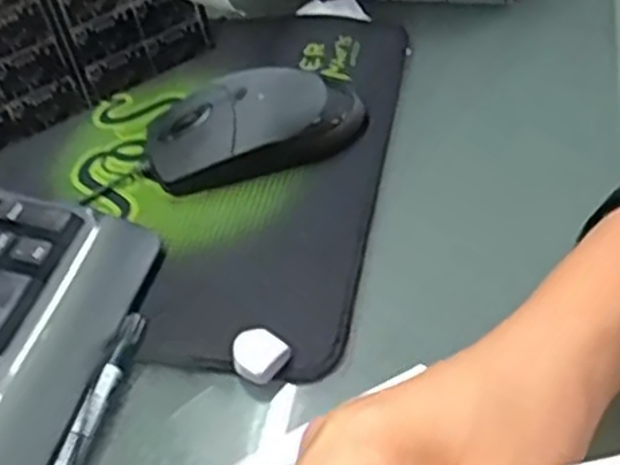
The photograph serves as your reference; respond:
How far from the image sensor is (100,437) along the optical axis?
1.115 feet

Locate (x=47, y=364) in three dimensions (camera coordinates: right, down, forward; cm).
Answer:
(-10.8, 5.4, 34.9)

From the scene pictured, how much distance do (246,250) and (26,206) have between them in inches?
4.07

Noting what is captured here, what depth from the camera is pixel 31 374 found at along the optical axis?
13.58 inches

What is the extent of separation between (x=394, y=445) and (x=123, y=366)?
0.178 meters

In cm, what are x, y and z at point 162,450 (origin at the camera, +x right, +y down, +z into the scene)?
(-5.9, 8.7, 33.7)

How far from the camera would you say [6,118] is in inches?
18.02

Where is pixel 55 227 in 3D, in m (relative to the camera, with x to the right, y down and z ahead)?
(-0.115, -0.002, 0.381)

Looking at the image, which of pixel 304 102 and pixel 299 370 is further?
pixel 304 102

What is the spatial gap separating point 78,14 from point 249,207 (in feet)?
0.484

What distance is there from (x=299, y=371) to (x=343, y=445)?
13.9 centimetres

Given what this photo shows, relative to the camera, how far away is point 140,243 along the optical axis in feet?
1.300

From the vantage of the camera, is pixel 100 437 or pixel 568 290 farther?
pixel 100 437

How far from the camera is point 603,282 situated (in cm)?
26.5

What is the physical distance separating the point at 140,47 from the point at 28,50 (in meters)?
0.065

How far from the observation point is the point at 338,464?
0.693 feet

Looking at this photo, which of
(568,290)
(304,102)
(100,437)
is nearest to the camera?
(568,290)

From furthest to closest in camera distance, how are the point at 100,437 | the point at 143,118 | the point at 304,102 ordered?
1. the point at 143,118
2. the point at 304,102
3. the point at 100,437

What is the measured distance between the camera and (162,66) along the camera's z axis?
0.498m

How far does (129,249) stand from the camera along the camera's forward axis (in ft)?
1.287

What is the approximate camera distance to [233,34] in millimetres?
511

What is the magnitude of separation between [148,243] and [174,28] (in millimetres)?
157

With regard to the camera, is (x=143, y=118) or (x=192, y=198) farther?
(x=143, y=118)
